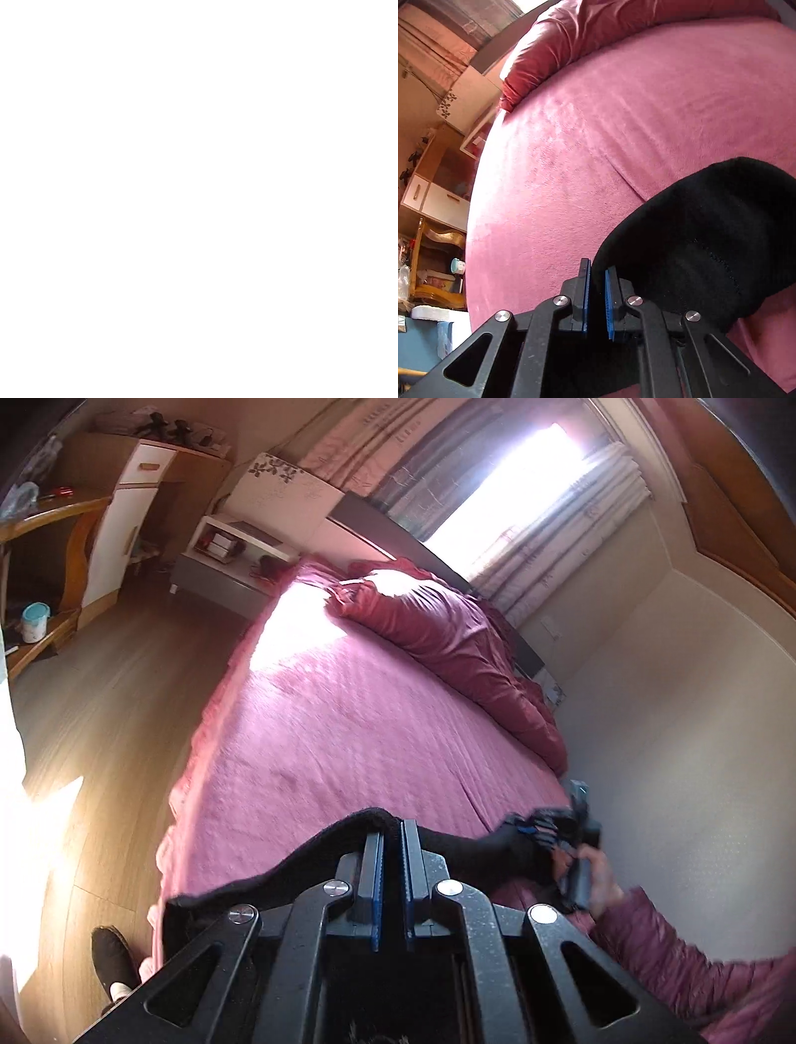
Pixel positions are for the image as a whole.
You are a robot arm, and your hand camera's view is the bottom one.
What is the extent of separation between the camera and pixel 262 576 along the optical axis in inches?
50.10

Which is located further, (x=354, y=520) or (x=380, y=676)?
(x=354, y=520)

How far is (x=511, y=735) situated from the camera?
1393 millimetres

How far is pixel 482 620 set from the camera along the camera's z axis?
132.9 cm

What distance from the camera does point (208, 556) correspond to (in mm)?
1085

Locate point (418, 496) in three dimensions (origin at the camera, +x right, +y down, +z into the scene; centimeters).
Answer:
(15.1, -142.8, 132.5)

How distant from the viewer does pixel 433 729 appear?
80.0 cm

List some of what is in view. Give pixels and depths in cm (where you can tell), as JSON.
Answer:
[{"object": "purple sleeve", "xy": [697, 960]}, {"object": "red duvet", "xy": [449, 632], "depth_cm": 112.4}]

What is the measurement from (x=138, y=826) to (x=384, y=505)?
6.011ft

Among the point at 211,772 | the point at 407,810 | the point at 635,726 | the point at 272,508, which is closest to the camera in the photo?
the point at 211,772

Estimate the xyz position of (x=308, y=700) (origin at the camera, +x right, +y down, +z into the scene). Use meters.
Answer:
(-0.148, -0.079, 0.525)

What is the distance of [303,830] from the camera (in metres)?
0.344

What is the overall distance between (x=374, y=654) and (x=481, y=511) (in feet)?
4.566

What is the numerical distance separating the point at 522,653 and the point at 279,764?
85.25 inches

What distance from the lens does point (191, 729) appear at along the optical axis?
81.6 centimetres

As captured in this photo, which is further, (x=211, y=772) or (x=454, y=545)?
(x=454, y=545)

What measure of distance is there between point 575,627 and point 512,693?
149.8 cm

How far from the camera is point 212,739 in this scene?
399 millimetres
